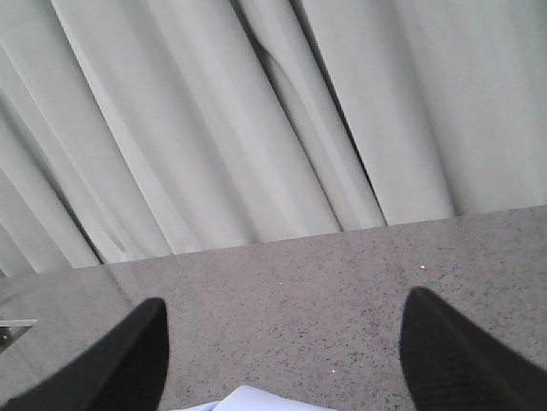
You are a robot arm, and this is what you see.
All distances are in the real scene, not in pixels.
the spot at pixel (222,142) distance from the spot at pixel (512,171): 42.9 centimetres
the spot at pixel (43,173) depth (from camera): 100.1 centimetres
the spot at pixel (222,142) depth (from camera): 76.2 centimetres
